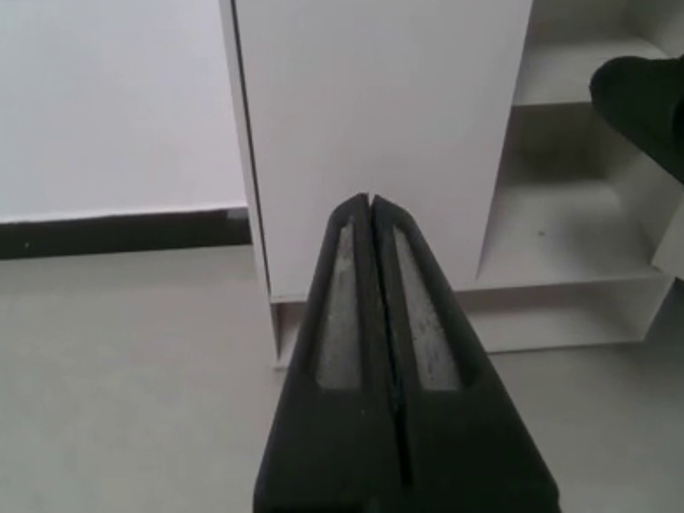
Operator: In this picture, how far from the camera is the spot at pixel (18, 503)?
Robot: Estimated at 0.569 meters.
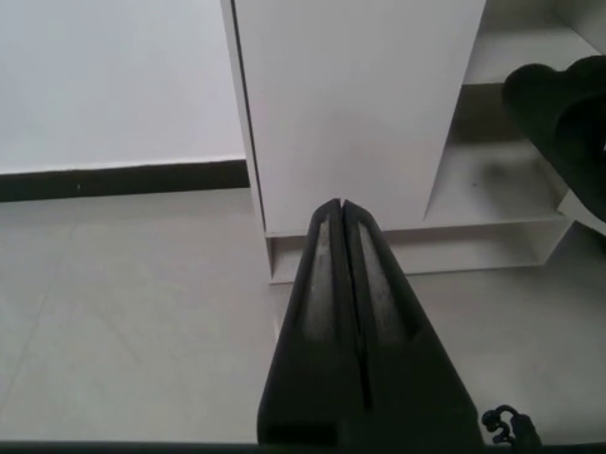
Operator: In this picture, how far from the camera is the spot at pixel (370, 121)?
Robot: Estimated at 0.441 meters.
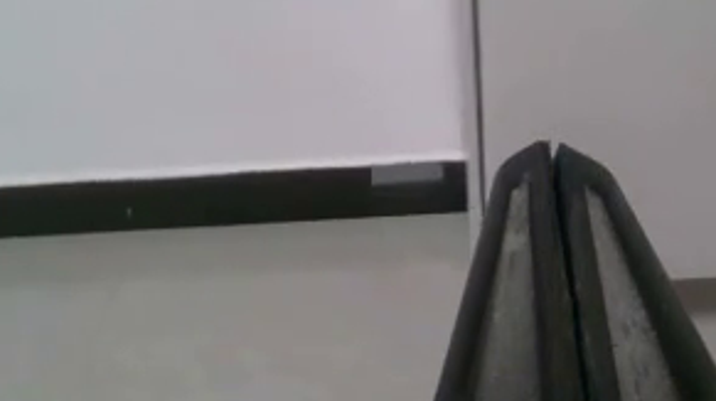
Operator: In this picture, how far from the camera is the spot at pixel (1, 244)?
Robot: Estimated at 0.875 meters.
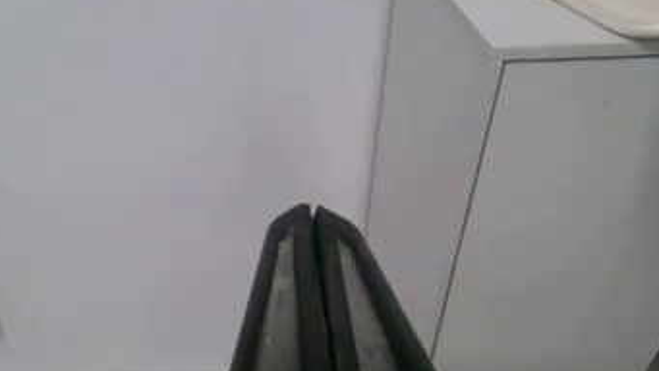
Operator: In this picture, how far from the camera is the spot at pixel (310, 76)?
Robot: Estimated at 0.666 meters.
